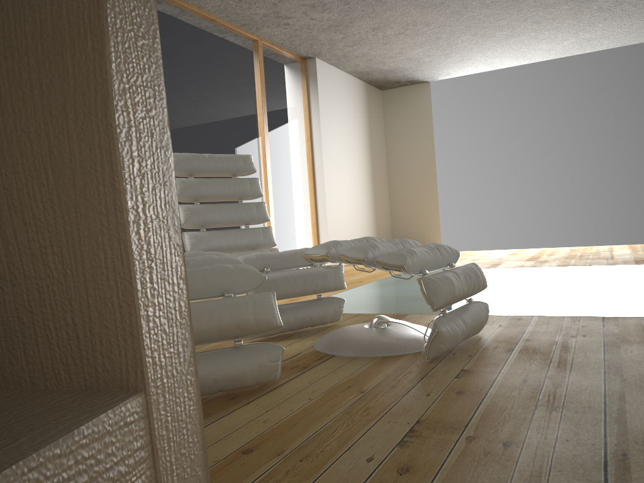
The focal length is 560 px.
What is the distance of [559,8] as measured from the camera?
17.8ft

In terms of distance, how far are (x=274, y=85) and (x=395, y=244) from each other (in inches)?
157

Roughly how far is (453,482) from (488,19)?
539 centimetres

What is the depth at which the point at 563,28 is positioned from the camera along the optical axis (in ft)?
19.8

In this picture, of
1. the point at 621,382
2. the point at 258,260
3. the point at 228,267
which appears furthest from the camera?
the point at 258,260

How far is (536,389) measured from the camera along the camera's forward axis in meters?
1.57

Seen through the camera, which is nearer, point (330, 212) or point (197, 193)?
point (197, 193)

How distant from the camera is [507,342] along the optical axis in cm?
217

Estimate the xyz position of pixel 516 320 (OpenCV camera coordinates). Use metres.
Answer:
(0.91, 0.45, 2.59)

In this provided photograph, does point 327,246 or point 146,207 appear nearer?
point 146,207

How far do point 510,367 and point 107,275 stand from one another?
178 centimetres

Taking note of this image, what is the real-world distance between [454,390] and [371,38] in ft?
16.2

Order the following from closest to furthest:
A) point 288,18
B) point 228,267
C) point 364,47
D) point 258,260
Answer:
point 228,267
point 258,260
point 288,18
point 364,47

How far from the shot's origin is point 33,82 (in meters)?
0.24

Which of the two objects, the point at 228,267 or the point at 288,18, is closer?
the point at 228,267

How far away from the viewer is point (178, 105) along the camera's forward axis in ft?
14.9

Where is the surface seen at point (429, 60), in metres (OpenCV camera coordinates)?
(1.33, -2.04, 6.89)

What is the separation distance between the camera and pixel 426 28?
226 inches

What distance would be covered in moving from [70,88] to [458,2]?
17.8ft

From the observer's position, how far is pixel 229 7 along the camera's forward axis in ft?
15.9

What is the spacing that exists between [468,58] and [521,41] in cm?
72

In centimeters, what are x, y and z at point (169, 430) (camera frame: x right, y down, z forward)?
(-7, 9, 26)

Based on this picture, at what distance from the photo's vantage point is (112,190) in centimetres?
24
